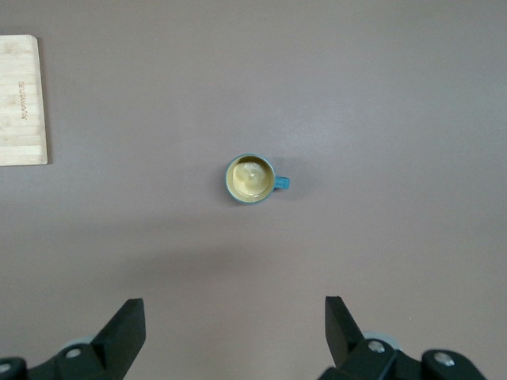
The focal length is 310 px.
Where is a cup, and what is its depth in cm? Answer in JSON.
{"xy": [252, 178], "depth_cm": 57.1}
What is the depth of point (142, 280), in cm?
61.4
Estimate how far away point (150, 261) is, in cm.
61.1
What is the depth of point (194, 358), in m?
0.625
